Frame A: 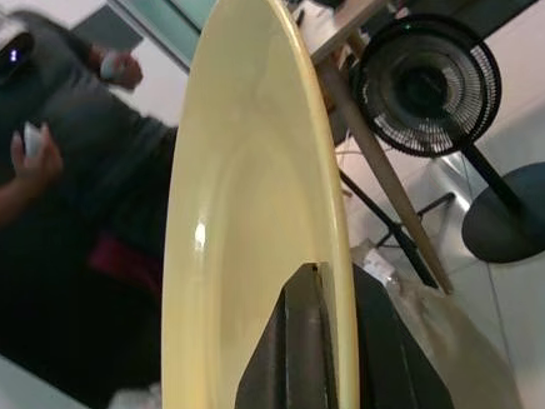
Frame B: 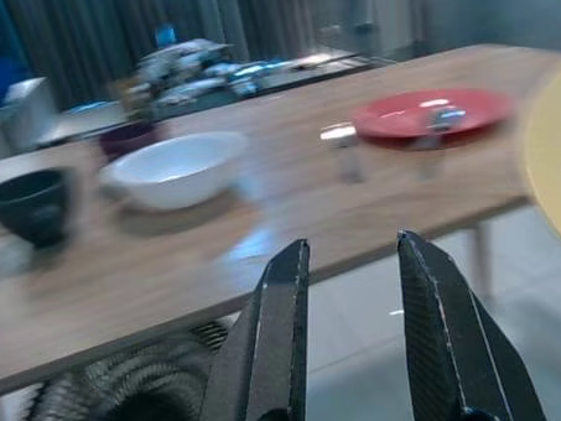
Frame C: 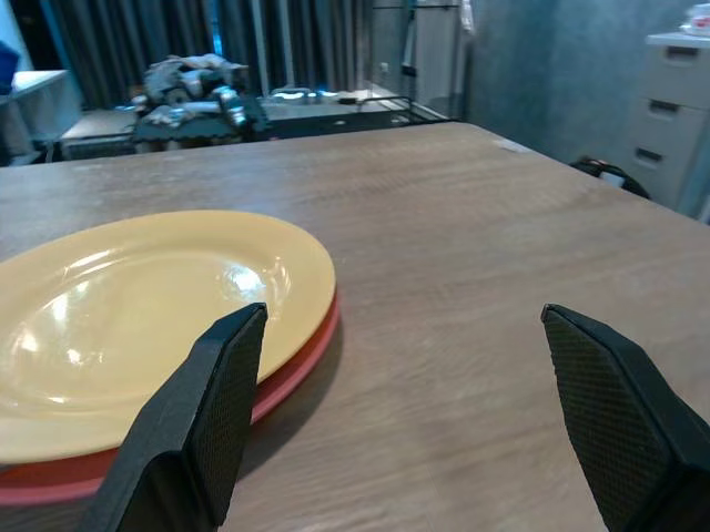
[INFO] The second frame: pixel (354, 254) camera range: 38 cm.
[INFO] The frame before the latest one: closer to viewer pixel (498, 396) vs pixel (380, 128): Pixel (498, 396).
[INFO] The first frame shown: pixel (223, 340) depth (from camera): 19 cm.
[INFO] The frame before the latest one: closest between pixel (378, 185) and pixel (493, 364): Pixel (493, 364).
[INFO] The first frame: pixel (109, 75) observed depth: 119 cm.
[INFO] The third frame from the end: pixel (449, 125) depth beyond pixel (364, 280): 100 cm.
